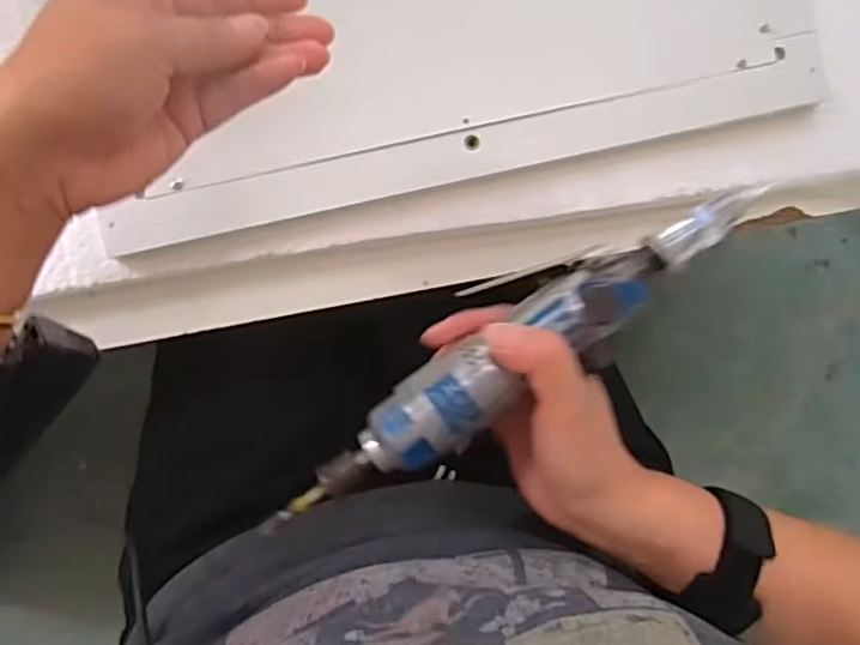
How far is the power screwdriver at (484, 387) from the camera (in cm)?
34.9
